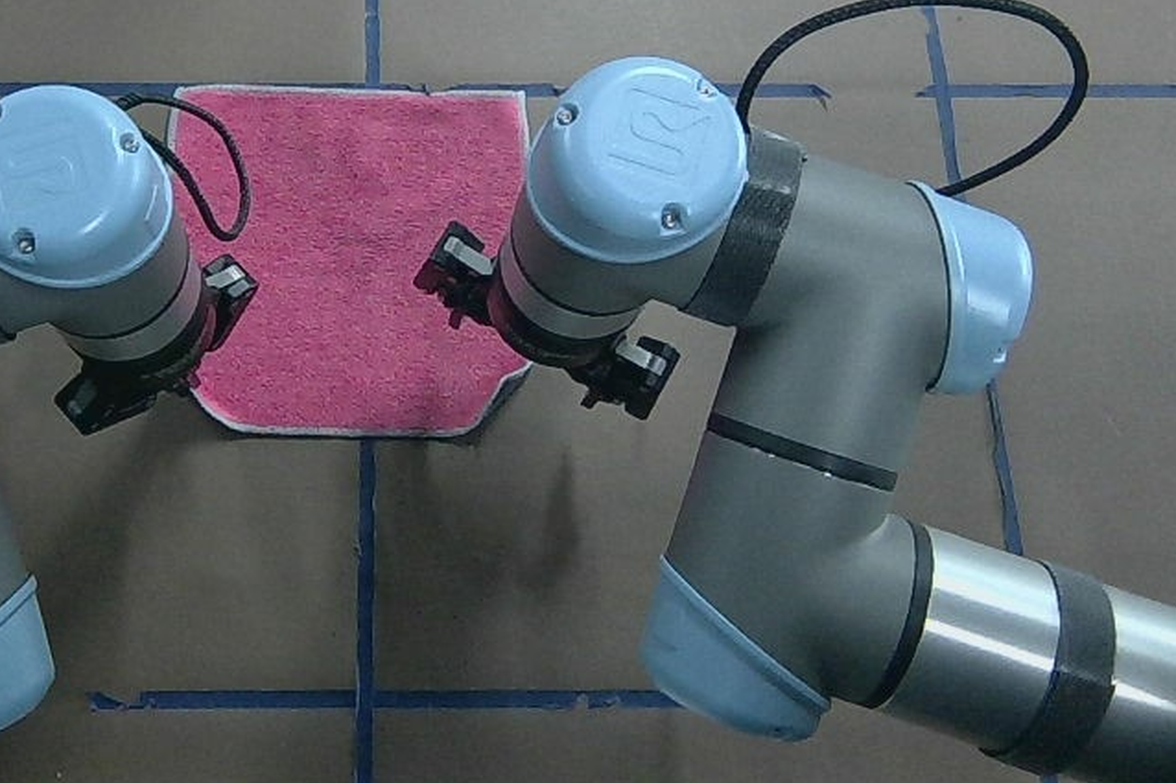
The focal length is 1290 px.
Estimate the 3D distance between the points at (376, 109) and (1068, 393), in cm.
48.6
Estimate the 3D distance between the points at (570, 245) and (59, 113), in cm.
20.3
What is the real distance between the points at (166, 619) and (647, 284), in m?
0.41
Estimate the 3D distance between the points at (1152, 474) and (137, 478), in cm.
63.4
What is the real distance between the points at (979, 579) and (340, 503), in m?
0.40
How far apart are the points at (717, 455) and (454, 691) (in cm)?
32.6
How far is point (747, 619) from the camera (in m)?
0.48
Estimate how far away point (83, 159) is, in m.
0.48
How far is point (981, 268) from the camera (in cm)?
48.2
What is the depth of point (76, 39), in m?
0.91
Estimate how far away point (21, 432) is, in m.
0.81
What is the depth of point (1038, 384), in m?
0.83
